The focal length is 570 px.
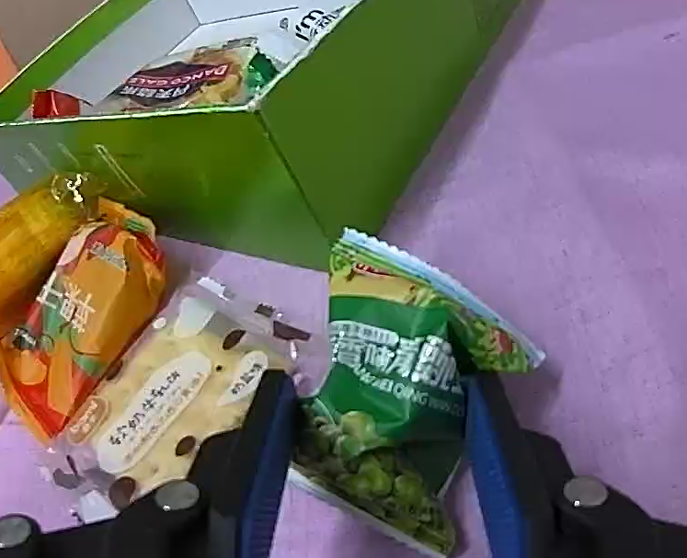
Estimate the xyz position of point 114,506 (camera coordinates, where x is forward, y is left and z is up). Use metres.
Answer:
(0.139, 0.064, -0.064)

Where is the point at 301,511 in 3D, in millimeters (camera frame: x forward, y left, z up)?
(138, 11, -60)

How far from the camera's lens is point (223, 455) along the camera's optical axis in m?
0.10

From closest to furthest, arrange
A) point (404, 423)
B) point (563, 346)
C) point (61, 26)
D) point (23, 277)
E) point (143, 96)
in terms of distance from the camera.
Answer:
point (404, 423)
point (563, 346)
point (23, 277)
point (143, 96)
point (61, 26)

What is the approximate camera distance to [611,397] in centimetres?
12.5

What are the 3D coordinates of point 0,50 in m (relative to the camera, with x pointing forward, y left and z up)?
(0.787, 0.600, 0.382)

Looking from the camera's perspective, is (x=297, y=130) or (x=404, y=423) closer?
(x=404, y=423)

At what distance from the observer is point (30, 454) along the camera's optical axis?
18.7cm

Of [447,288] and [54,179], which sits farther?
[54,179]

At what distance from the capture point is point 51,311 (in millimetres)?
210

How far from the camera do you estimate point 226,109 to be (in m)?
0.14

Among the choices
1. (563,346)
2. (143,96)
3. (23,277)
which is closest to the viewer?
(563,346)

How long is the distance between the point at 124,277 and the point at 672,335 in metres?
0.18

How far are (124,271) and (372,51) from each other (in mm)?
117

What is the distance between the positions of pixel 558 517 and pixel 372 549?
2.50 inches

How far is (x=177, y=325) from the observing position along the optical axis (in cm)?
18.2

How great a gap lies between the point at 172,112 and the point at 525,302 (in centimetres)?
11.4

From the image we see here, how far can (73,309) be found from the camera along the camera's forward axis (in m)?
0.20

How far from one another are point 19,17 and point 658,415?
3.167 feet

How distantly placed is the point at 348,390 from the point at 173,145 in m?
0.10

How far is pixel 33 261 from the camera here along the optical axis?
216 millimetres

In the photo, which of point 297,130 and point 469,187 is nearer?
point 297,130

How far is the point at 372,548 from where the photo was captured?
125mm
